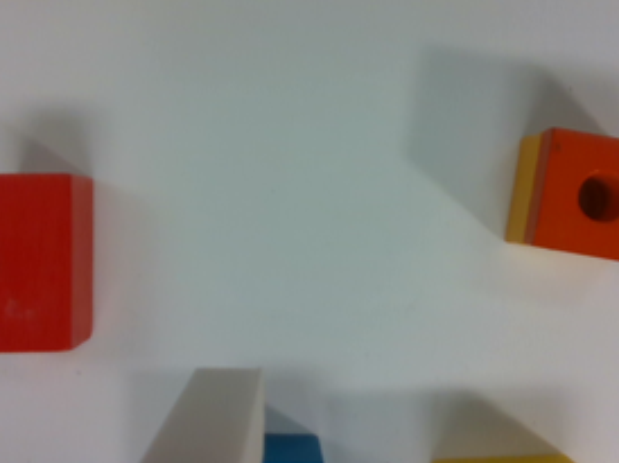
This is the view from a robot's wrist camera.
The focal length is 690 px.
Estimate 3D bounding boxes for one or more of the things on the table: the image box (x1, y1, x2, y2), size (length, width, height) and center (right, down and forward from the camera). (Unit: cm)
yellow block: [506, 136, 542, 244], [3.8, 0.3, 1.9], [7.6, -1.5, 25.0] cm

